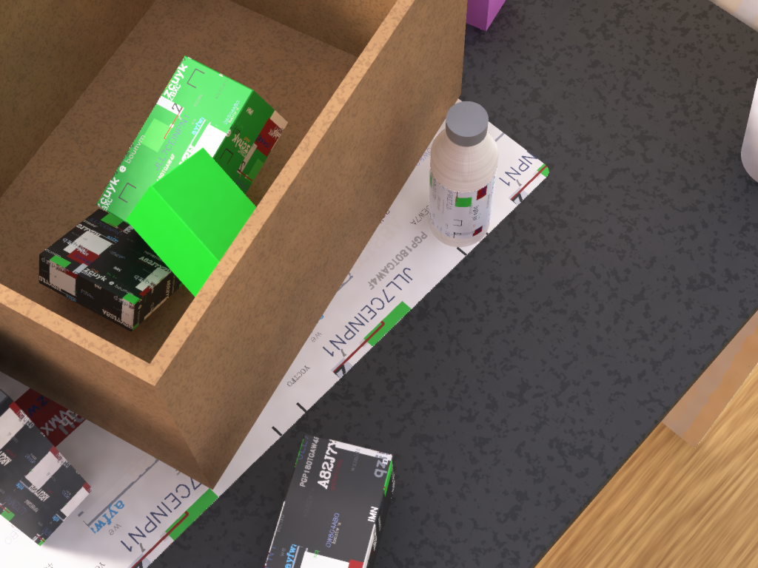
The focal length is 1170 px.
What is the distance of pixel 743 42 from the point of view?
103.2 cm

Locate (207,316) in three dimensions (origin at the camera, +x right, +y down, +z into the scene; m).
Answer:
(-0.102, 0.019, 0.696)

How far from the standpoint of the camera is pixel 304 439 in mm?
804

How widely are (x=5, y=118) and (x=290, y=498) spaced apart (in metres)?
0.393

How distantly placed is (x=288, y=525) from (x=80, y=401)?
18.4 cm

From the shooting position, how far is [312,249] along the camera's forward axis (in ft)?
2.710

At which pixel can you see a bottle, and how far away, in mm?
[463,177], 853 mm

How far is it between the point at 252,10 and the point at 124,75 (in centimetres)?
12.9

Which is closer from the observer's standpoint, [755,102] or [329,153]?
[329,153]

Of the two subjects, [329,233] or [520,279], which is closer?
[329,233]

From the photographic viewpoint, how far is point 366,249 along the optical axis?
951 mm

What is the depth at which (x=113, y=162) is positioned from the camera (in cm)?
98.9

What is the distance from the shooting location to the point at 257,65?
1.028m

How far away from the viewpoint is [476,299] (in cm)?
93.1

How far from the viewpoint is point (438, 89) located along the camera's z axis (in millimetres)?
941

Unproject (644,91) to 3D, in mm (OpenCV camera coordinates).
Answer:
(230, -167, 1012)

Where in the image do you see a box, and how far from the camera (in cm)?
[108, 270], 88.8 cm

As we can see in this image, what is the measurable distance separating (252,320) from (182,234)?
7.6 cm

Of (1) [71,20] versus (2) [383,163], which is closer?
(2) [383,163]
